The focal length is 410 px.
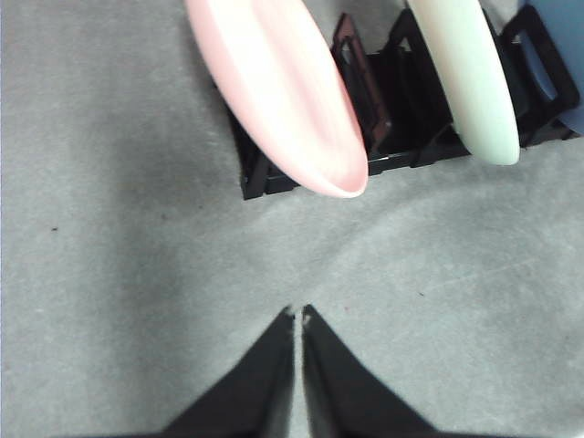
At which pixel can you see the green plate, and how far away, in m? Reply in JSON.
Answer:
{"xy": [465, 74], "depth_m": 0.251}

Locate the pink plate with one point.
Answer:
(275, 91)

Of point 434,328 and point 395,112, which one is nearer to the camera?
point 434,328

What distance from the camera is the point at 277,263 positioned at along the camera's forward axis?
12.84 inches

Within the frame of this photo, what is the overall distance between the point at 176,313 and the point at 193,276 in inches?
1.12

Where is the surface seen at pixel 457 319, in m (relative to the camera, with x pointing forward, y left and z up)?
(0.346, -0.132, -0.084)

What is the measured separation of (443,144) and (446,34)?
0.129 m

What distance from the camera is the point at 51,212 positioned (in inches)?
11.74

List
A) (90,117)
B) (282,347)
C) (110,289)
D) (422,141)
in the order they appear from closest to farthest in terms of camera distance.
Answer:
(282,347)
(110,289)
(90,117)
(422,141)

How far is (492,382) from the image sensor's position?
336mm

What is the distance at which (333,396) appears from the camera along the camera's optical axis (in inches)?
3.01

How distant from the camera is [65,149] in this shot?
31.5 cm

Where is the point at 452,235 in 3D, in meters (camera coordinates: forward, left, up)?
(0.372, -0.137, -0.015)

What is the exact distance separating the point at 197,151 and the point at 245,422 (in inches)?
11.62

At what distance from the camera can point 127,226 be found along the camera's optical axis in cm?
30.8

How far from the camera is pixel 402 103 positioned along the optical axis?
0.375 meters

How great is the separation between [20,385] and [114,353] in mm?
57

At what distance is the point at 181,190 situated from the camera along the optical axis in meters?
0.327
